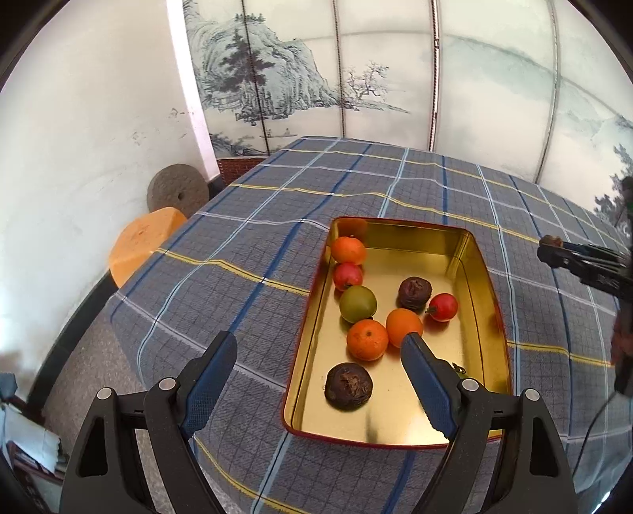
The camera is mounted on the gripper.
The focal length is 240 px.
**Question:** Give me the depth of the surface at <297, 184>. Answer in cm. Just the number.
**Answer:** 45.4

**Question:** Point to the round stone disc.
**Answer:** <178, 192>

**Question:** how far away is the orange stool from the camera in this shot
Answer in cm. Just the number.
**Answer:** 65.4

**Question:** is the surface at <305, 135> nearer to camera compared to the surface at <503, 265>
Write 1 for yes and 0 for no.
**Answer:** 0

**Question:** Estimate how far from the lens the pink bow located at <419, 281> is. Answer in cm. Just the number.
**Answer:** no pink bow visible

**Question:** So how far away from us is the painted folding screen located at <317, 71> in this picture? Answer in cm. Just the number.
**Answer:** 90.1

